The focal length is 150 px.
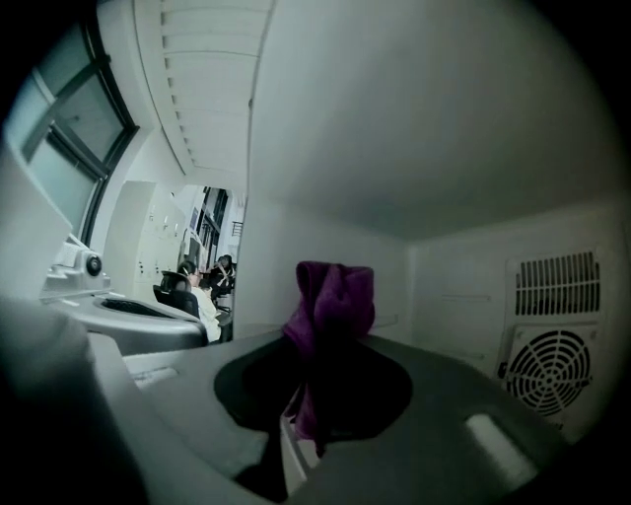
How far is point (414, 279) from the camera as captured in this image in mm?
171

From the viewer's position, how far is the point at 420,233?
145mm

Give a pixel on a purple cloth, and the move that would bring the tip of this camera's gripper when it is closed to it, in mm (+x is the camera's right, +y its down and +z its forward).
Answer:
(334, 297), offset (19, -25, -13)

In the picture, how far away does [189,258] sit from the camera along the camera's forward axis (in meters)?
2.125

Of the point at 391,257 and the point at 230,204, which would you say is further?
the point at 230,204

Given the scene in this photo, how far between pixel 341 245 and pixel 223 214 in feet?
16.069

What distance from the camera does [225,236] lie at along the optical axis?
395.4 centimetres

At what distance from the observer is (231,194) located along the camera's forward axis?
13.486 feet

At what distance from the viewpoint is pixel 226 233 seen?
156.30 inches

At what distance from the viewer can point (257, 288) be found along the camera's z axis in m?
0.114

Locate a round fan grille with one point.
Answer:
(547, 370)

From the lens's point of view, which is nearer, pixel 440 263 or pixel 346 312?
pixel 346 312

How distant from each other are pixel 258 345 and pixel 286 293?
0.182 feet

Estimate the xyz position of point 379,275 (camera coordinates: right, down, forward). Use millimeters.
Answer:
(72, 25, 163)

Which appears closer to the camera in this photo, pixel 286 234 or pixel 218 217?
pixel 286 234

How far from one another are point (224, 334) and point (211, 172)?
2597 millimetres

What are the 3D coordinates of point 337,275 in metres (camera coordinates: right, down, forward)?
(0.014, 0.014, 0.098)

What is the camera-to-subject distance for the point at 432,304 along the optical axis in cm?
14.5

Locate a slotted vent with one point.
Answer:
(562,281)

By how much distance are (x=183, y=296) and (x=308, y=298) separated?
1325mm
